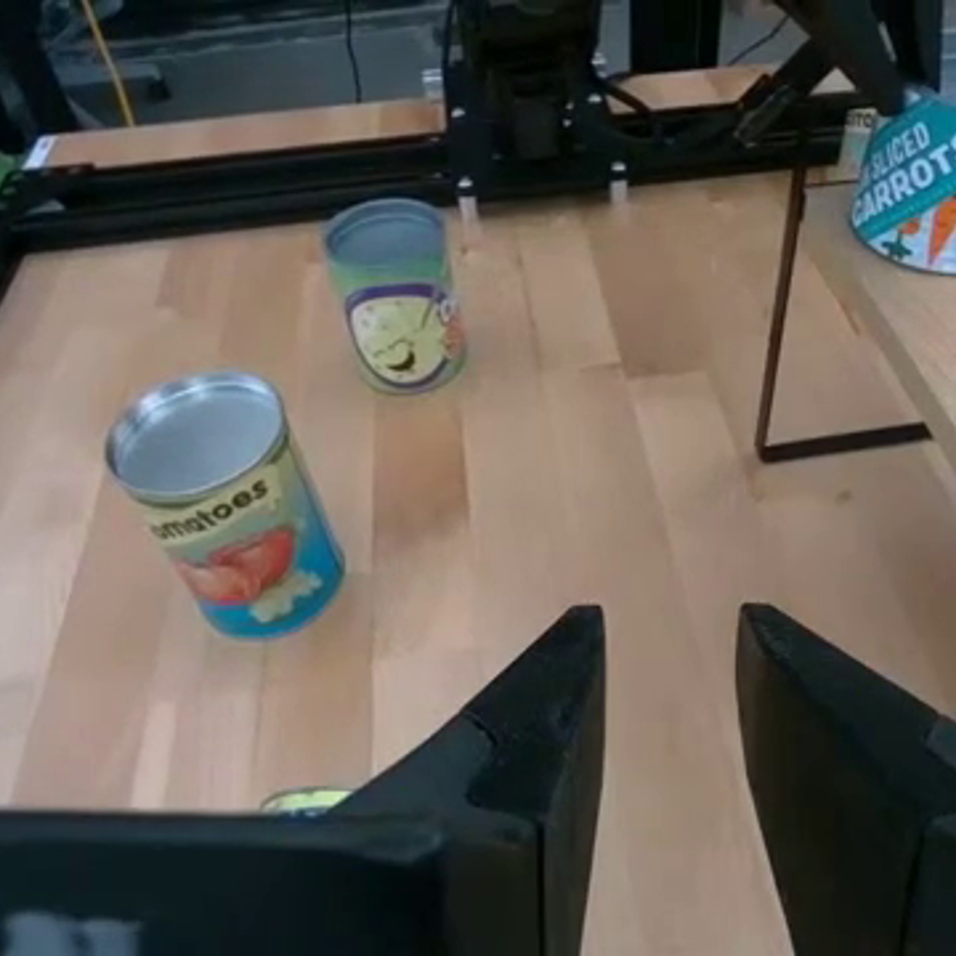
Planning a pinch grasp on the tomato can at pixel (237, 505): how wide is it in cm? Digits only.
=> 6.3
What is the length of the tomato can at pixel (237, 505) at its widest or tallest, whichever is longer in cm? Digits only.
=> 12.0
